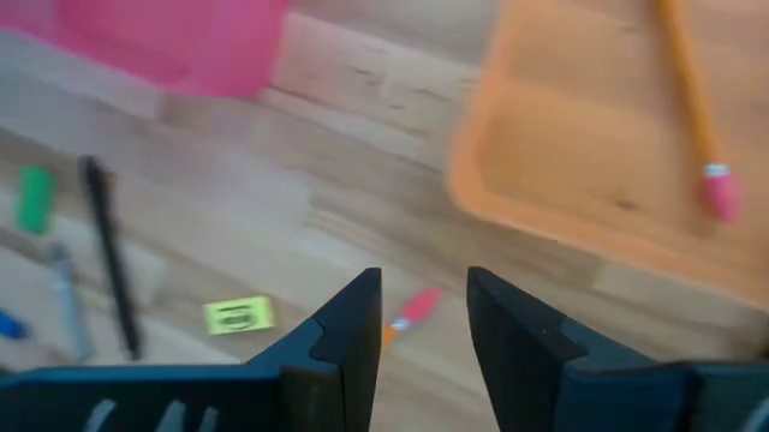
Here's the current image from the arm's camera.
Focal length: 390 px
the long orange pencil @ (x=719, y=184) left-right relation to gripper ... Right.
the green eraser @ (x=36, y=204) distance along gripper axis ... 6.5 in.
L/R of the yellow-green eraser @ (x=244, y=313) w.r.t. gripper ... Left.
